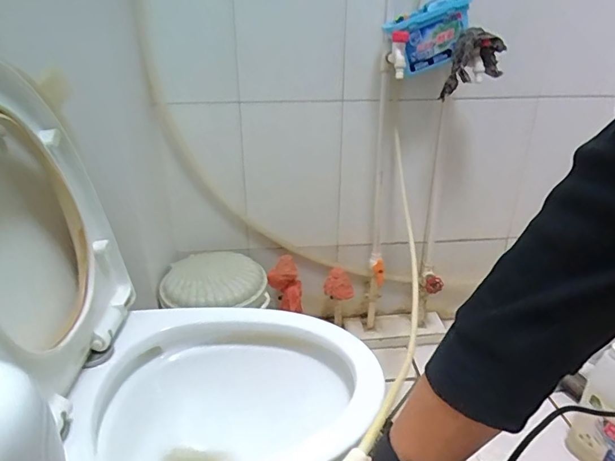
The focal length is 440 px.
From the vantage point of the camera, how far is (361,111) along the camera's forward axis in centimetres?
116.2

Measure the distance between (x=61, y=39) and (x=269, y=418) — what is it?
2.217 ft

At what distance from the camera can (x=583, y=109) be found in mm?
1136

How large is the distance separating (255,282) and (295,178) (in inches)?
12.92

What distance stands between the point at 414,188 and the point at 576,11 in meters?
0.558

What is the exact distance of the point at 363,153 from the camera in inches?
49.57

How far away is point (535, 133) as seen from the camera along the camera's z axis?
114.6cm

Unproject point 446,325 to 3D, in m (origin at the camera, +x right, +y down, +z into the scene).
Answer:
(0.426, 0.291, 1.349)

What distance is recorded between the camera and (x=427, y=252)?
4.036 ft

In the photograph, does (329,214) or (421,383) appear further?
(329,214)

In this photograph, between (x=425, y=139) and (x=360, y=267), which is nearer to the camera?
(x=425, y=139)

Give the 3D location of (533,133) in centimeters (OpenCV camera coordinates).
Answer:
(58.8, -25.2, 114.2)

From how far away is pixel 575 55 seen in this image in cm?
108.2

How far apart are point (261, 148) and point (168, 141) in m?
0.279

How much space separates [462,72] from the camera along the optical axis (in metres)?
0.899

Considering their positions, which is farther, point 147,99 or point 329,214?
point 329,214

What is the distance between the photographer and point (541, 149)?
1.171 m

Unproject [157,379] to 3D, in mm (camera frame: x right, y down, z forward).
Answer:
(-262, 262, 769)

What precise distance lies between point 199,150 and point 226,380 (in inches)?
30.03

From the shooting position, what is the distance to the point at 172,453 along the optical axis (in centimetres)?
74.7

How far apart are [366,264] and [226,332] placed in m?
0.567

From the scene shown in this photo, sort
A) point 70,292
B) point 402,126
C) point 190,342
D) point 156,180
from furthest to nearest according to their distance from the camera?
point 156,180 → point 402,126 → point 190,342 → point 70,292

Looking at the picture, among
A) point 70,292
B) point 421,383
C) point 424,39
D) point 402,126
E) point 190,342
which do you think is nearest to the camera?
point 421,383
